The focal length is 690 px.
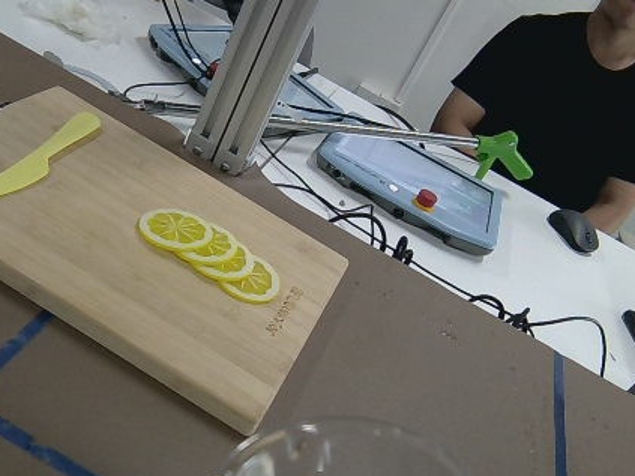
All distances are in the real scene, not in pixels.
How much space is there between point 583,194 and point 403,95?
3.562ft

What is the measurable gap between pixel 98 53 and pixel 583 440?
82.4 centimetres

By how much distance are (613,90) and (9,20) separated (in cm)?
124.3

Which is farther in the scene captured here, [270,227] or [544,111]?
[544,111]

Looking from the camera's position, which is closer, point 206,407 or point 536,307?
point 206,407

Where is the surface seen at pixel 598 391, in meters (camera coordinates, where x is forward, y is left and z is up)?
(0.701, -0.277, -0.152)

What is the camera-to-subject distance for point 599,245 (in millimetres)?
1304

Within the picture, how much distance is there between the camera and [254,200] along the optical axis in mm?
672

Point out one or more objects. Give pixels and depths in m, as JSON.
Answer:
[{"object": "black shirt", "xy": [578, 102], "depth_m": 1.588}, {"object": "tablet", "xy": [406, 179], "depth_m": 1.081}]

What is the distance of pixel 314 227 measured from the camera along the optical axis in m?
0.693

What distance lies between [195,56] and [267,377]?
29.00 inches

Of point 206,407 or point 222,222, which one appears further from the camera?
point 222,222

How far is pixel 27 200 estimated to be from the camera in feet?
1.685

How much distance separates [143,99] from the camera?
913mm

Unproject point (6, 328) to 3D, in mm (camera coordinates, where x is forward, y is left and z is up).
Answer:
(436, 200, -58)

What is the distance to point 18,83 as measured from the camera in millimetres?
667

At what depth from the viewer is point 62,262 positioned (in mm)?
480

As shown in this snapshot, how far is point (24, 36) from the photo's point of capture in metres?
0.964
